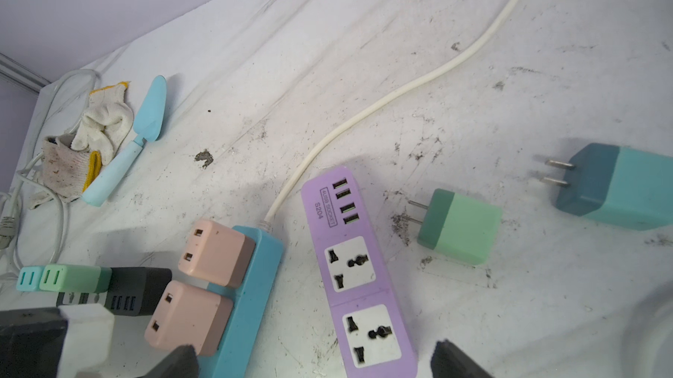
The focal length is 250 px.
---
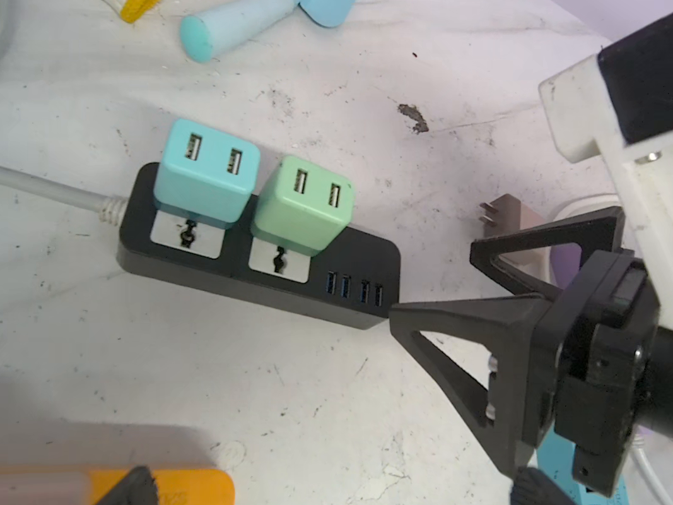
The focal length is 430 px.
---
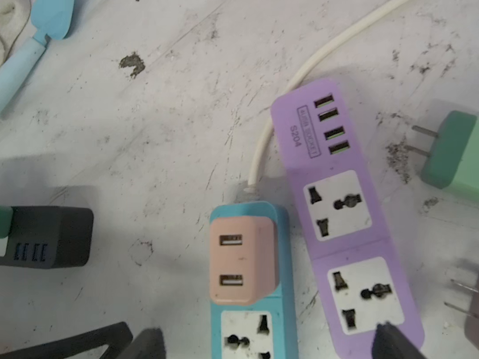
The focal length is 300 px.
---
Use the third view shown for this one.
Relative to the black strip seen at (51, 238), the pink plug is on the right in the image.
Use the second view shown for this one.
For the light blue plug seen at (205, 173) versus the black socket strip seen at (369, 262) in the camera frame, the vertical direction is up.
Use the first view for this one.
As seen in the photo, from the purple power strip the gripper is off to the left.
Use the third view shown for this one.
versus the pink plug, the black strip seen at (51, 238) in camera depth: farther
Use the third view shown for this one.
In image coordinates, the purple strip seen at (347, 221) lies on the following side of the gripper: right.
